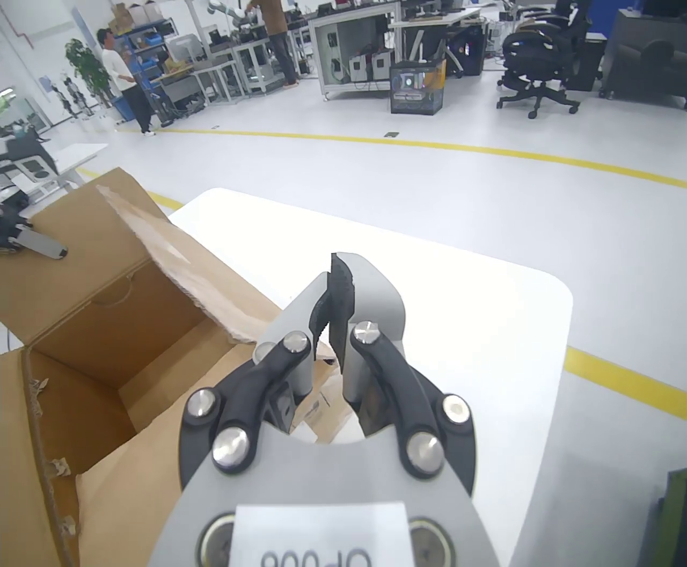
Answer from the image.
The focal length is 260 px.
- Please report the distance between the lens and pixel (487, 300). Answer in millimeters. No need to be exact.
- ~389 mm
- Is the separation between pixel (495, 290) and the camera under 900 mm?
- yes
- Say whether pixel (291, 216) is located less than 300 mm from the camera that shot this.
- no
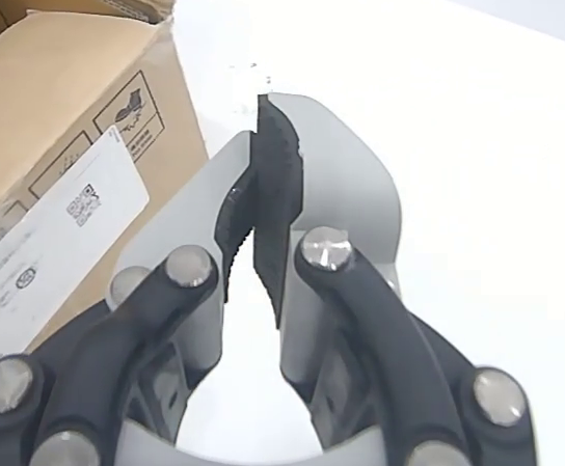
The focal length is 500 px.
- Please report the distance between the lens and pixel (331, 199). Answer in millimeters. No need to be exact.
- ~91 mm
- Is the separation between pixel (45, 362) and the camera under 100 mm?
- yes
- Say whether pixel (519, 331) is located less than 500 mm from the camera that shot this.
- yes
